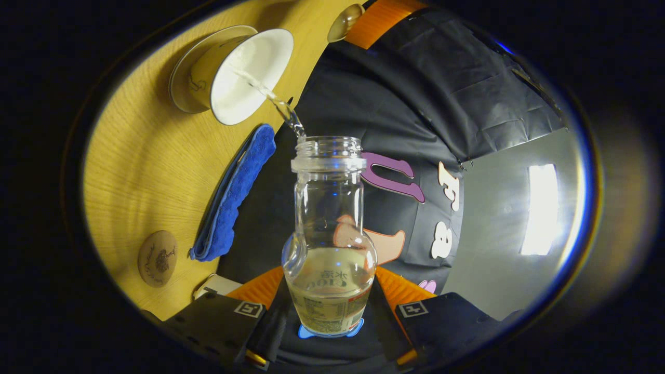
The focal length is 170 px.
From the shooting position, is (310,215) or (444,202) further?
(444,202)

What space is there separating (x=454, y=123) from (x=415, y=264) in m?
1.035

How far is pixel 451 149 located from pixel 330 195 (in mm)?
1449

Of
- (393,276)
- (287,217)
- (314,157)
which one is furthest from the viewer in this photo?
(287,217)

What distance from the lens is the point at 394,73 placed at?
2.075 ft

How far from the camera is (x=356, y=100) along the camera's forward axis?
78.0cm

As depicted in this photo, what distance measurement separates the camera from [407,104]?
829 mm

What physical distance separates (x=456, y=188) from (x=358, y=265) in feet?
4.541

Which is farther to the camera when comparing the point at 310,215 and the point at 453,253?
the point at 453,253

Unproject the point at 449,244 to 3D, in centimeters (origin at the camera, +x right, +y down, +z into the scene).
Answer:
(77.5, 40.0, 85.7)

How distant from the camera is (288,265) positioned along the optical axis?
0.092 meters

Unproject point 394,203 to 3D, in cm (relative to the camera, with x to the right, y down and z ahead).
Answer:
(27.9, 6.1, 71.0)

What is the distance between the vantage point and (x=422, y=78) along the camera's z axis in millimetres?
585

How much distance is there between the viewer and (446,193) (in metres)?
0.966

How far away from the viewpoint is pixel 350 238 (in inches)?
3.62

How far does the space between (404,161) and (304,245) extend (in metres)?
0.888

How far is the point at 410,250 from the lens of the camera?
684mm

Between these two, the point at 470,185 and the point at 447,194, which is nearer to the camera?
the point at 447,194

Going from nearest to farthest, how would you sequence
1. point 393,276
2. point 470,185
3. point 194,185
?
point 393,276, point 194,185, point 470,185

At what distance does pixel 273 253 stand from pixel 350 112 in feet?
2.655

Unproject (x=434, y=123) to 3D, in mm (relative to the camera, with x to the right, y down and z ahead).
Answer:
(692, -525, 893)

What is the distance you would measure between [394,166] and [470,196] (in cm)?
126.3

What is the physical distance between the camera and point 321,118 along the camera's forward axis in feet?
2.413
